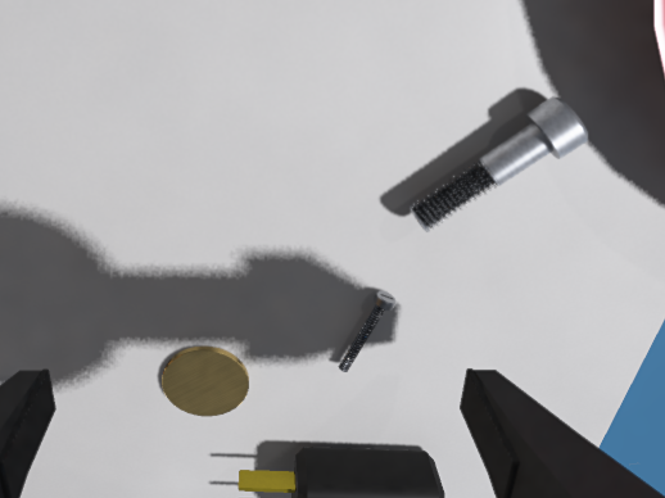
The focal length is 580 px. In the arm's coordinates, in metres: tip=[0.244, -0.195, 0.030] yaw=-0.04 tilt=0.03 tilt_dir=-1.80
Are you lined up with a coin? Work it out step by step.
Coin: at (206, 381)
Going straight down, the gripper lands at: (258, 328)
Error right in the picture ≈ -0.015 m
Error up in the picture ≈ -0.018 m
Picture right, in the arm's axes = (cos(yaw), sin(yaw)) = (cos(-0.04), sin(-0.04)) = (0.999, -0.040)
Picture up, in the arm's axes = (-sin(yaw), cos(yaw)) = (0.040, 0.999)
Move = error right × picture right + error up × picture up = -0.015 × (0.999, -0.040) + (-0.018) × (0.040, 0.999) = (-0.016, -0.017) m
New position = tip + move = (0.244, -0.195) + (-0.016, -0.017) = (0.228, -0.212) m
Length of the move = √((-0.016)² + (-0.017)²) = 0.023 m
Lined up (within 0.02 m)? 0.023 ≥ 0.02, so no
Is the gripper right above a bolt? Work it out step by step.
Bolt: at (369, 326)
Going straight down, the gripper lands at: (258, 328)
Error right in the picture ≈ 0.030 m
Error up in the picture ≈ 0.003 m
Picture right, in the arm's axes = (cos(yaw), sin(yaw)) = (cos(-0.04), sin(-0.04)) = (0.999, -0.040)
Picture up, in the arm's axes = (-sin(yaw), cos(yaw)) = (0.040, 0.999)
Move = error right × picture right + error up × picture up = 0.030 × (0.999, -0.040) + 0.003 × (0.040, 0.999) = (0.030, 0.002) m
New position = tip + move = (0.244, -0.195) + (0.030, 0.002) = (0.274, -0.193) m
Length of the move = √(0.030² + 0.002²) = 0.030 m
Lined up (within 0.02 m)? 0.030 ≥ 0.02, so no
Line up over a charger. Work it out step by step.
Charger: at (349, 485)
Going straight down, the gripper lands at: (258, 328)
Error right in the picture ≈ 0.026 m
Error up in the picture ≈ -0.045 m
Picture right, in the arm's axes = (cos(yaw), sin(yaw)) = (cos(-0.04), sin(-0.04)) = (0.999, -0.040)
Picture up, in the arm's axes = (-sin(yaw), cos(yaw)) = (0.040, 0.999)
Move = error right × picture right + error up × picture up = 0.026 × (0.999, -0.040) + (-0.045) × (0.040, 0.999) = (0.024, -0.046) m
New position = tip + move = (0.244, -0.195) + (0.024, -0.046) = (0.268, -0.241) m
Length of the move = √(0.024² + (-0.046)²) = 0.052 m
Already lined up (within 0.02 m)? 0.052 ≥ 0.02, so no
